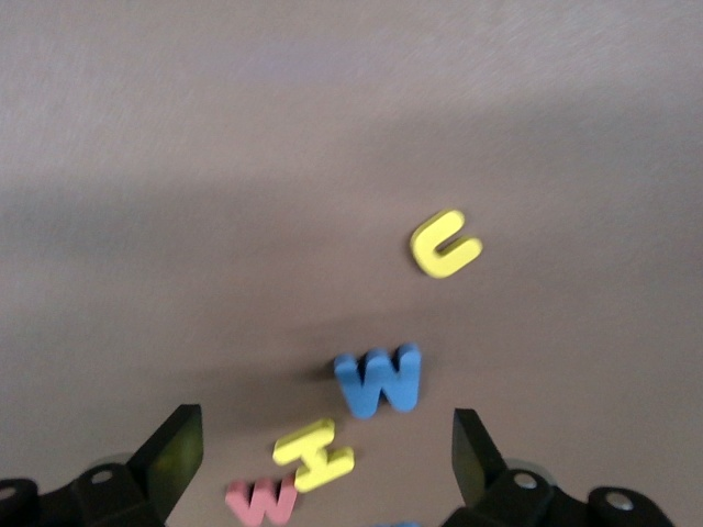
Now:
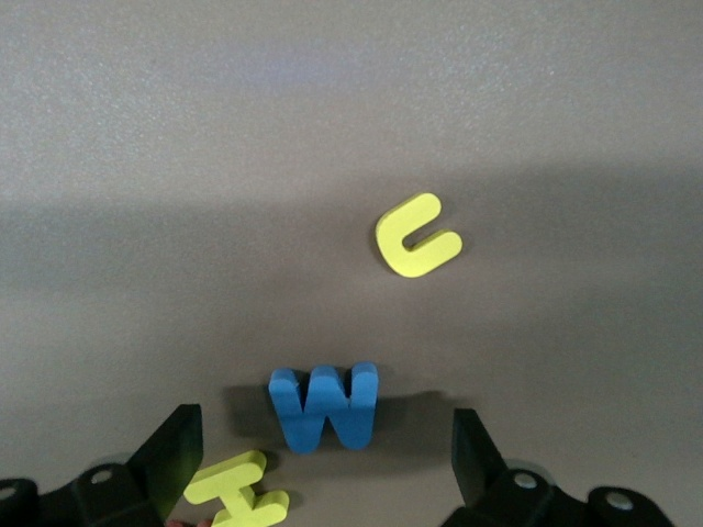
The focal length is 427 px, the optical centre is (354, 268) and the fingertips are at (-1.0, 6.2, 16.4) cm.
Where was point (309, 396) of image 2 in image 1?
[366, 374]
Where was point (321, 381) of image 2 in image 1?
[375, 361]
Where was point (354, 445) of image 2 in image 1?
[403, 408]
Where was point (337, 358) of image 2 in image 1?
[384, 338]
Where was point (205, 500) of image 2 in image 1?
[290, 459]
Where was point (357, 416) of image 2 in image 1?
[405, 386]
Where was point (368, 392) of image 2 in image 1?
[413, 367]
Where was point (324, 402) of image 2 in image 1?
[378, 377]
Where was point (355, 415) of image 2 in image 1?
[403, 386]
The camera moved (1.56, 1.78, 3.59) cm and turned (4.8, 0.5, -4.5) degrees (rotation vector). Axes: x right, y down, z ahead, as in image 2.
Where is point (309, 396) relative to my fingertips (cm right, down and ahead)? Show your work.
Match in image 1: (366, 374)
Lens distortion: small
With the camera's turn undone = (366, 374) rotated by (-4.8, -0.5, 4.5) degrees = (353, 413)
Disparity in x = 353 - 309 = 44 px
Pixels from centre = 353 - 354 = -1 px
Depth = (focal length * move right - pixels from centre * move ahead) / disparity = (427 * 1.56 - (-1) * 3.59) / 44 = (666.12 - (-3.59)) / 44 = 669.71 / 44 = 15.2 cm
Right of the camera = (x - centre x) * depth / focal length = (309 - 354) * 15.2 / 427 = -1.6 cm
Down from the camera = (y - centre y) * depth / focal length = (396 - 268) * 15.2 / 427 = 4.6 cm
From the fingertips = (right, down, depth) - fingertips = (-1.6, 4.6, 15.2) - (-1.0, 6.2, 16.4) = (-0.6, -1.6, -1.2) cm
Between the fingers? maybe
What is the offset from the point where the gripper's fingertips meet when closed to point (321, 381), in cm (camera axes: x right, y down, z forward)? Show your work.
Match in image 1: (375, 361)
Lens distortion: small
With the camera's turn undone = (375, 361) rotated by (-4.8, -0.5, 4.5) degrees = (363, 400)
Disparity in x = 363 - 321 = 42 px
Pixels from centre = 363 - 354 = 9 px
Depth = (focal length * move right - pixels from centre * move ahead) / disparity = (427 * 1.56 - 9 * 3.59) / 42 = (666.12 - 32.31) / 42 = 633.81 / 42 = 15.1 cm
Right of the camera = (x - centre x) * depth / focal length = (321 - 354) * 15.1 / 427 = -1.2 cm
Down from the camera = (y - centre y) * depth / focal length = (381 - 268) * 15.1 / 427 = 4.0 cm
From the fingertips = (right, down, depth) - fingertips = (-1.2, 4.0, 15.1) - (-1.0, 6.2, 16.4) = (-0.2, -2.2, -1.3) cm
Between the fingers? no
